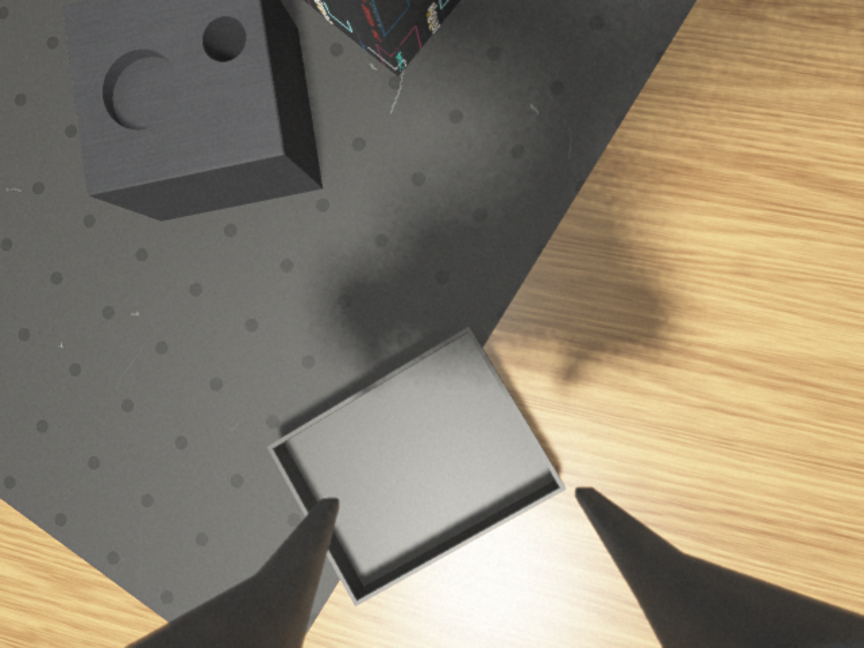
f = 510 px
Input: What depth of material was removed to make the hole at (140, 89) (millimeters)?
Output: 5 mm
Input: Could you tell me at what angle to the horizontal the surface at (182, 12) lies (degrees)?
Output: 0°
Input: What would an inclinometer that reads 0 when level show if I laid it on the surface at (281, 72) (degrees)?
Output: 90°
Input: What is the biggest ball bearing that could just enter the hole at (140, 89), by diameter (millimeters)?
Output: 29 mm
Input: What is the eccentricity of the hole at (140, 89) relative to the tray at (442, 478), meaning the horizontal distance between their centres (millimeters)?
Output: 165 mm
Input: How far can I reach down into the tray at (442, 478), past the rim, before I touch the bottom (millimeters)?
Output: 11 mm
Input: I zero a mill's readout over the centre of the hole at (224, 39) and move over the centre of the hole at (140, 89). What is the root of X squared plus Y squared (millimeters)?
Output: 35 mm
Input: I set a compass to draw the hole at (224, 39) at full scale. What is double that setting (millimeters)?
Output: 16 mm
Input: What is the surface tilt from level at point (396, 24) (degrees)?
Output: 90°
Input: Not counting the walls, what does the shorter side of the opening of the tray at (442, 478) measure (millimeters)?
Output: 67 mm
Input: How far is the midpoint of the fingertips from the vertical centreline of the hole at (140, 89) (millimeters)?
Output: 175 mm
